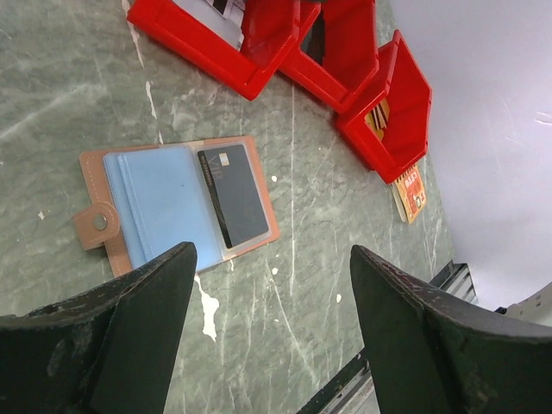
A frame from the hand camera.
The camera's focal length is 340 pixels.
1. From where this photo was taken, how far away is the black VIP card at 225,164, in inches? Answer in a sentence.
The range from the camera to the black VIP card at 225,164 is 12in.
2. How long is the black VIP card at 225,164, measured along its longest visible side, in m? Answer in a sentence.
The overall length of the black VIP card at 225,164 works out to 0.09m.
